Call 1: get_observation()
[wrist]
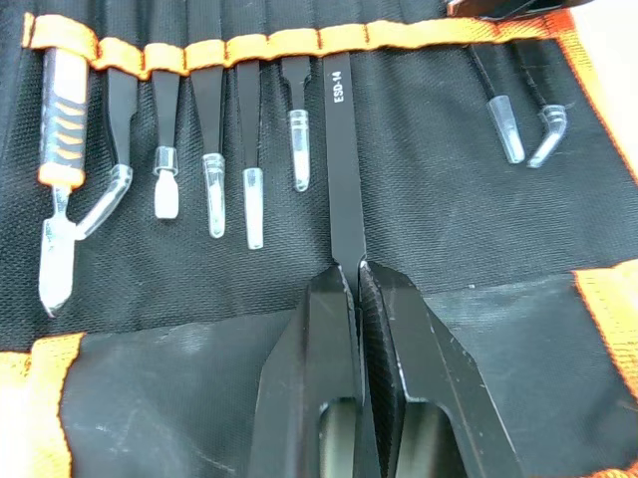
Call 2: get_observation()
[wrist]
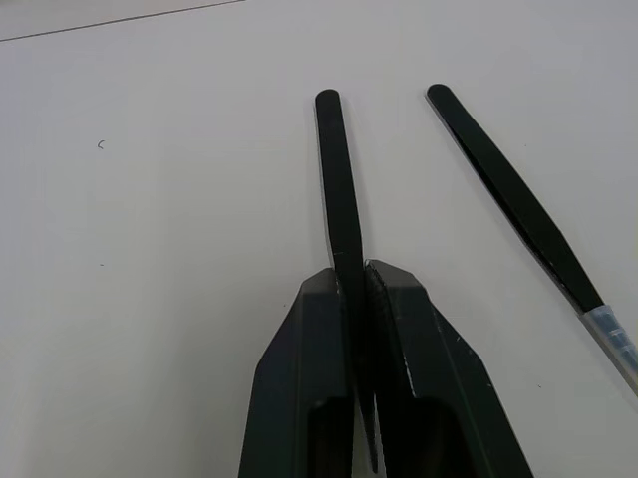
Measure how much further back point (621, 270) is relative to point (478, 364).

Around 4.3 centimeters, I think.

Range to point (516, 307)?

Point (516, 307) sits about 10.3 centimeters away.

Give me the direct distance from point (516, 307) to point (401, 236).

I'd say 3.5 centimeters.

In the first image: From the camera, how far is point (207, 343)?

It's 10.0 centimeters away.

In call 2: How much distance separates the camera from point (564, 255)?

Its depth is about 10.4 centimeters.

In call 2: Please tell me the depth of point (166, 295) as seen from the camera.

Somewhere near 10.8 centimeters.

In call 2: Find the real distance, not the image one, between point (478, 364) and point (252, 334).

roughly 5.7 centimeters

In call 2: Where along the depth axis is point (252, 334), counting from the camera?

About 10.0 centimeters from the camera.

